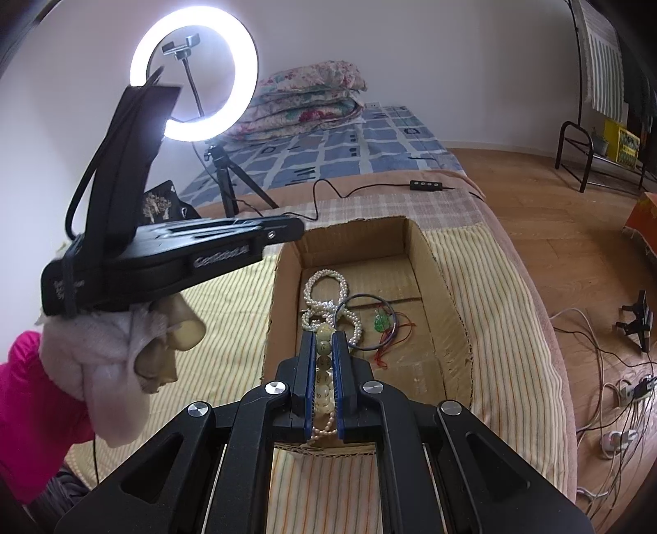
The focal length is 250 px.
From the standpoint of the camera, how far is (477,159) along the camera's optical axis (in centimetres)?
123.4

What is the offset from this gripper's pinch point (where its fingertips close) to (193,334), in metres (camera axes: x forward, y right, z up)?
(0.006, -0.079, -0.001)

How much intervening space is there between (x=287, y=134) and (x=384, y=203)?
830 mm

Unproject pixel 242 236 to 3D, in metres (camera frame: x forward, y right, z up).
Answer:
(0.118, -0.039, 0.018)

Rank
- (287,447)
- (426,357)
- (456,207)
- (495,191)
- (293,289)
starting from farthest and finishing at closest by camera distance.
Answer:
(495,191) → (456,207) → (293,289) → (426,357) → (287,447)

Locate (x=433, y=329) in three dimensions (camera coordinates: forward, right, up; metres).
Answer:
(0.255, 0.120, -0.062)

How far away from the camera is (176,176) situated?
87.3 centimetres

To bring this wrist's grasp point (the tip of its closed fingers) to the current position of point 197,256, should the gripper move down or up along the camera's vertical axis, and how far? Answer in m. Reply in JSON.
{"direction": "up", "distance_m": 0.044}

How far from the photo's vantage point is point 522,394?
0.584ft

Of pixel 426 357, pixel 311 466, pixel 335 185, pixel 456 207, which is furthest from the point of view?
pixel 335 185

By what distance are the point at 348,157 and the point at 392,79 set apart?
3.216 ft

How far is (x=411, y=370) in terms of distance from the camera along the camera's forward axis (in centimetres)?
23.2

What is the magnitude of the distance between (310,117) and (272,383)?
1.168m

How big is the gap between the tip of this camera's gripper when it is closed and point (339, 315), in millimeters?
162

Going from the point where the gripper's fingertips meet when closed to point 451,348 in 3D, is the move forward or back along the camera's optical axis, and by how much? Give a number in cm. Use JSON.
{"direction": "forward", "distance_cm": 8.2}

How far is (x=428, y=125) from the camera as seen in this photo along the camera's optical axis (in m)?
1.327

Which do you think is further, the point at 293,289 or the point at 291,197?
the point at 291,197

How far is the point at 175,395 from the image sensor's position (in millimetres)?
266

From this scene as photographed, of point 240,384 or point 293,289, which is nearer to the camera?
point 240,384

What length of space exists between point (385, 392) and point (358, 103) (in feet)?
3.786

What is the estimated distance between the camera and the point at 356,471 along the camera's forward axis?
0.584ft

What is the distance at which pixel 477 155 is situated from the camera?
4.170 feet

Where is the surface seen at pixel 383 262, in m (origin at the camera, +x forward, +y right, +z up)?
(0.342, 0.083, 0.015)

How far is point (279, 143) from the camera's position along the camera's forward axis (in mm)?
991

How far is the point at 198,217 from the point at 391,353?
0.529 metres

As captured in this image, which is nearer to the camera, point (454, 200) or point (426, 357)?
point (426, 357)

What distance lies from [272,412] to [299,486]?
19.1 centimetres
